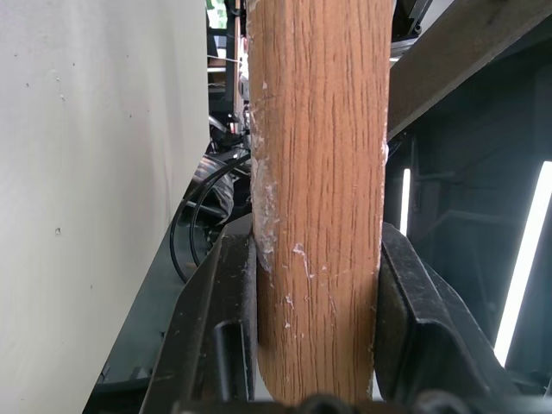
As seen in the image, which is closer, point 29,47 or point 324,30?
point 324,30

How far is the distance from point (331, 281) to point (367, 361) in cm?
2.1

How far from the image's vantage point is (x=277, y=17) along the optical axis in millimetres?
61

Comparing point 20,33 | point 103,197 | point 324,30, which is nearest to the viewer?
point 324,30

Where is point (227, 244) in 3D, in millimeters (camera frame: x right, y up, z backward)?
(-11, -8, -77)

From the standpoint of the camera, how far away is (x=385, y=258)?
71mm

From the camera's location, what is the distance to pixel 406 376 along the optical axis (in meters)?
0.061

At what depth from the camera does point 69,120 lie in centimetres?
19.6

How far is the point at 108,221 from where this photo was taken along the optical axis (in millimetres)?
247

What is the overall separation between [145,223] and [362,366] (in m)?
0.287

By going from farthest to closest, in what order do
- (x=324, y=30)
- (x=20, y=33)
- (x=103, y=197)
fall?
(x=103, y=197) → (x=20, y=33) → (x=324, y=30)

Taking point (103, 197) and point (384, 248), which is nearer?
point (384, 248)

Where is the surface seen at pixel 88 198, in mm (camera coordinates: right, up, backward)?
(-122, 6, -219)

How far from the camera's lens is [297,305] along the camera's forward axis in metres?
0.069

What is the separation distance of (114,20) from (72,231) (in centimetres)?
16.0

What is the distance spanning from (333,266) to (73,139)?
0.196 m

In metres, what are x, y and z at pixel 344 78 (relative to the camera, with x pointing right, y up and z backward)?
(0.013, 0.024, -0.063)

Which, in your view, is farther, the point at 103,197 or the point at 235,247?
the point at 103,197

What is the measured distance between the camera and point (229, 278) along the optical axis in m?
0.067

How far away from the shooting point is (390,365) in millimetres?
64

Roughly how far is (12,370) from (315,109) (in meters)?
0.183

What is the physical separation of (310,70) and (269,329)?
5.3 cm

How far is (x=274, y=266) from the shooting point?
6.9 cm
